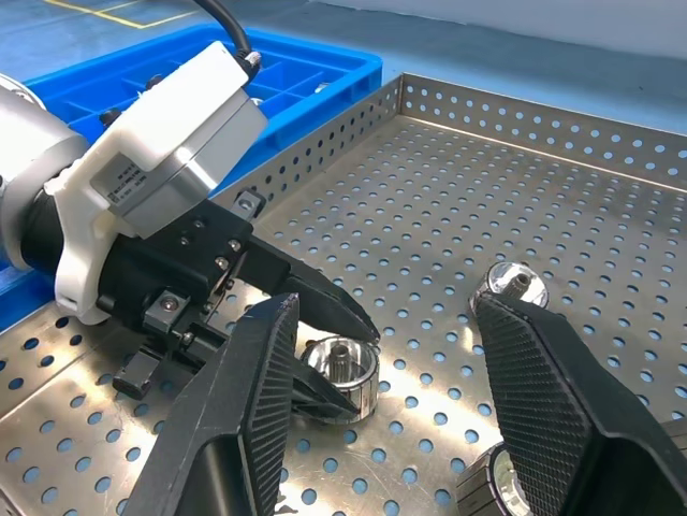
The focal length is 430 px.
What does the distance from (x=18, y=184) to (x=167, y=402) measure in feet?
0.393

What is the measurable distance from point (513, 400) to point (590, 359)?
0.017 meters

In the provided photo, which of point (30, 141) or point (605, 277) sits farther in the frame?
point (605, 277)

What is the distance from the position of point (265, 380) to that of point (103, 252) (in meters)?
0.105

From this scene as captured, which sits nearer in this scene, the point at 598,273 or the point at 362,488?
the point at 362,488

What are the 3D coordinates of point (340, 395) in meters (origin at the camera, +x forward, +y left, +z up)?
(0.191, -0.001, -0.061)

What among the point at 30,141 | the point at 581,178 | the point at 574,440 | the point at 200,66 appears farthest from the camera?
the point at 581,178

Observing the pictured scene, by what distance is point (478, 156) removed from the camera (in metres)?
0.391

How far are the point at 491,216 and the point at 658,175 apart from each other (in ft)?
0.523

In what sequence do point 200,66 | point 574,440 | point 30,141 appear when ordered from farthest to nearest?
point 30,141
point 200,66
point 574,440

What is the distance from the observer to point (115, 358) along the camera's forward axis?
0.753ft

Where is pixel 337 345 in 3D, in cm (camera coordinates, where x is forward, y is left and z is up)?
(21.3, 0.0, -4.4)

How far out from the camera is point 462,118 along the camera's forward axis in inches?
16.38

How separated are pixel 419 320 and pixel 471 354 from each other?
0.117 feet

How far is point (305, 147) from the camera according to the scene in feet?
1.113

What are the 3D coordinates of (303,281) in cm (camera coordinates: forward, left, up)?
(20.2, 1.7, -1.1)

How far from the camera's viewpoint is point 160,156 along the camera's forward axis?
4.19 inches

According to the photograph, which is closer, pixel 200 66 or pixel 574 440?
pixel 574 440

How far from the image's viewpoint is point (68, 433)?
19.9cm

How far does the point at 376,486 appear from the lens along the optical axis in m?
0.186

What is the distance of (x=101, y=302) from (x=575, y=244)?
300 mm

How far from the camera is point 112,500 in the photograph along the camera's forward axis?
179 millimetres

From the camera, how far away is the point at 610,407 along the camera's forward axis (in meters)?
0.062
